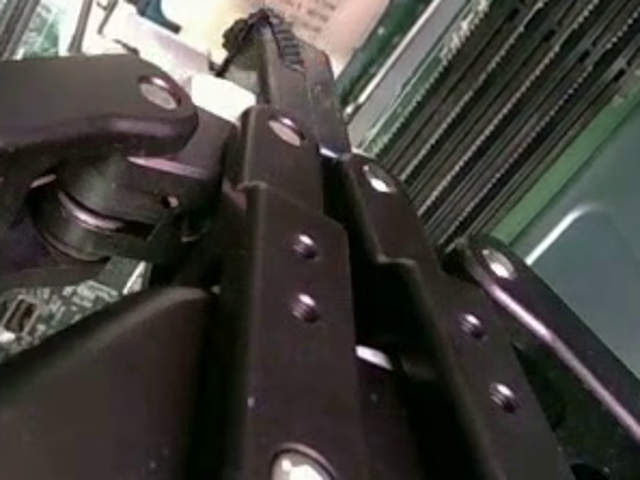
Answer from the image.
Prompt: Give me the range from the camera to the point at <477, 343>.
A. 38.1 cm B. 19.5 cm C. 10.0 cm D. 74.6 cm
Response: C

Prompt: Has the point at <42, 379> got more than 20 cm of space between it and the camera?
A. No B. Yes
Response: A

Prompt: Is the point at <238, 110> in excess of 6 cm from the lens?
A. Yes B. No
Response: A

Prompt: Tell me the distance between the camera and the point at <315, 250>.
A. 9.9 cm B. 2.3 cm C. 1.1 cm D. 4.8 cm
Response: A

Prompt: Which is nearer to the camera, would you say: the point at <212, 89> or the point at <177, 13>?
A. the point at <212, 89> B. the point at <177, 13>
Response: A

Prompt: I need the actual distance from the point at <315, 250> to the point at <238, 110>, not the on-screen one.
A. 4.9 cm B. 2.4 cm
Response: A

